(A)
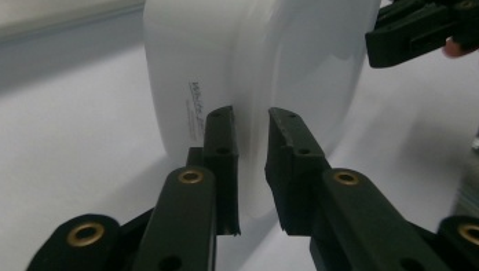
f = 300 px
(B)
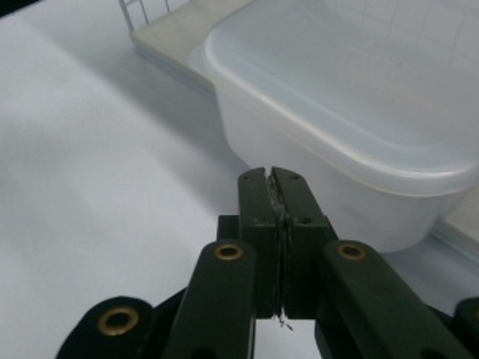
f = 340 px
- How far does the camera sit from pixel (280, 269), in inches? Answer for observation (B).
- 3.1 inches
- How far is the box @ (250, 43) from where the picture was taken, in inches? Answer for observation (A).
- 3.9 inches
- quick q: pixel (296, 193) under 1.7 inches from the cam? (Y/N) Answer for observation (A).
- N
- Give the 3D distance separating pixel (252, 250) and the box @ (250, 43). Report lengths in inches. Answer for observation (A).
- 4.4 inches
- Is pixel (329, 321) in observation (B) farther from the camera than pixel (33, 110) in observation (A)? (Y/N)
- N
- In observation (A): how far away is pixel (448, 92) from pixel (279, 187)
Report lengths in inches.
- 13.2 inches
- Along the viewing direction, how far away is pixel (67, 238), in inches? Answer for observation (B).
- 7.5 inches
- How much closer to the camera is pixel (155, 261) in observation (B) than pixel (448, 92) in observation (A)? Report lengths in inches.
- 6.2 inches
